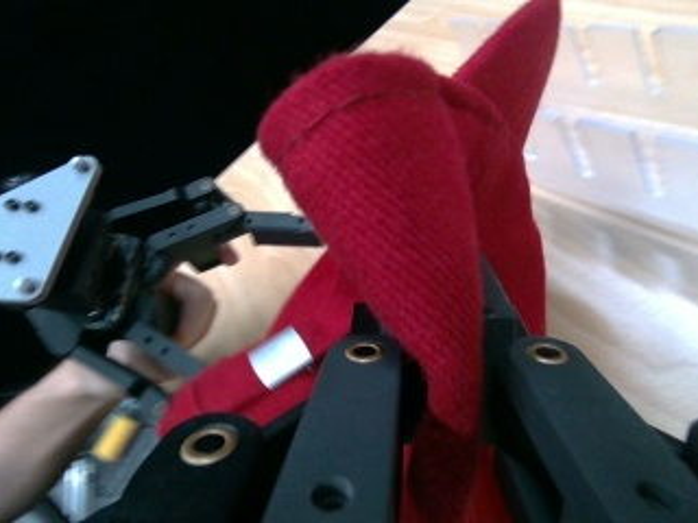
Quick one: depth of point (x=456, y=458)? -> The distance from the camera to point (x=456, y=458) comes out to 76mm.
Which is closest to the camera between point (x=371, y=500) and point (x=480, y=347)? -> Of point (x=371, y=500) and point (x=480, y=347), nearest the camera position is point (x=371, y=500).
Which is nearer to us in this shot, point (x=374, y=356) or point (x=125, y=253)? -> Out of point (x=374, y=356) and point (x=125, y=253), closest to the camera is point (x=374, y=356).
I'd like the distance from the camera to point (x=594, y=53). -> Point (x=594, y=53) appears at a camera distance of 267mm.
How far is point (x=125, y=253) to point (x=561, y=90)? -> The vector from point (x=125, y=253) to point (x=561, y=90) has a length of 284mm.
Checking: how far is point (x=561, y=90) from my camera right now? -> Seen from the camera, point (x=561, y=90) lies at a depth of 310mm.
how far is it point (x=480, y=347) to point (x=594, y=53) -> The 3D distance between point (x=480, y=347) and point (x=594, y=53) comes to 267mm.
